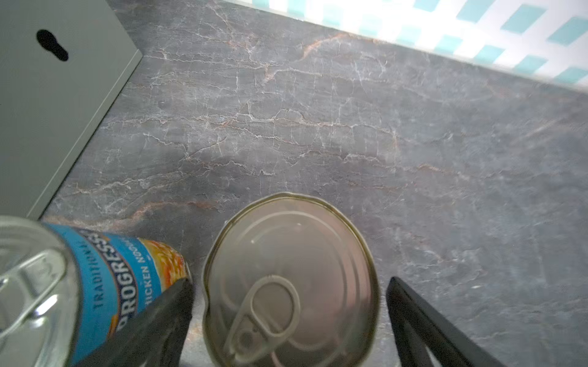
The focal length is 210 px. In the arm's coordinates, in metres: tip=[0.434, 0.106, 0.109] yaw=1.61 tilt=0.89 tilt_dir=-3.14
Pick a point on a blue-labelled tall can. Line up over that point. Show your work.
Blue-labelled tall can: pixel (121, 276)
Spot straight below the gripper: (286, 292)
Gap right in the picture ≈ -0.083 m
Gap up in the picture ≈ 0.007 m
Picture right, in the arm's axes = (cos(yaw), sin(yaw)) = (cos(1.61), sin(1.61)) = (-0.039, 0.999)
Picture up, in the arm's axes = (-sin(yaw), cos(yaw)) = (-0.999, -0.039)
Move = gap right × picture right + gap up × picture up = -0.083 × (-0.039, 0.999) + 0.007 × (-0.999, -0.039) = (-0.004, -0.083) m
Goal = tip + move = (0.434, 0.106) + (-0.004, -0.083) = (0.430, 0.023) m
Distance to move = √((-0.004)² + (-0.083)²) = 0.083 m
Lined up to begin with (within 0.02 m)? 0.083 ≥ 0.02, so no
